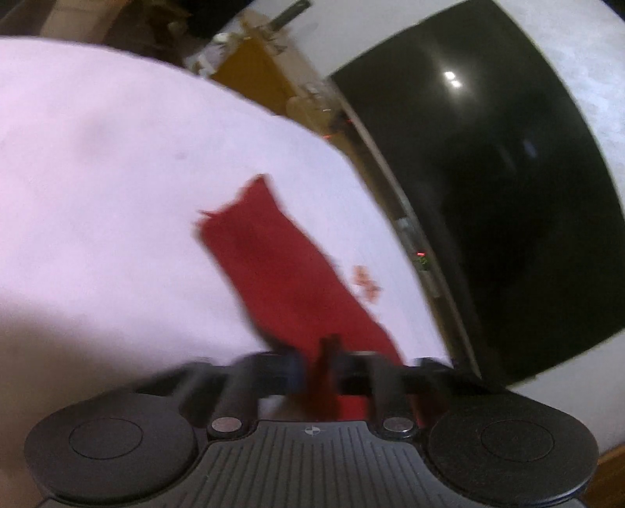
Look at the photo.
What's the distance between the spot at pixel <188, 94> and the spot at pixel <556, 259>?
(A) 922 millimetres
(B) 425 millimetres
(A)
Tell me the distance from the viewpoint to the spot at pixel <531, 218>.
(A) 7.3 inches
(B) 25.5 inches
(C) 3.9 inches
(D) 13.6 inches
(B)
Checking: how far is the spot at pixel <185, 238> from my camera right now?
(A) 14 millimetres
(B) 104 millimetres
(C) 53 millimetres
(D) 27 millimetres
(B)
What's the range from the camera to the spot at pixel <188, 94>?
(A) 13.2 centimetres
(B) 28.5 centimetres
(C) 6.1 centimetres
(A)
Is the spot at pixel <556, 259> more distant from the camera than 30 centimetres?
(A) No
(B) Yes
(B)
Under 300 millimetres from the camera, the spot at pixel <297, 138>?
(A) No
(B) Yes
(B)
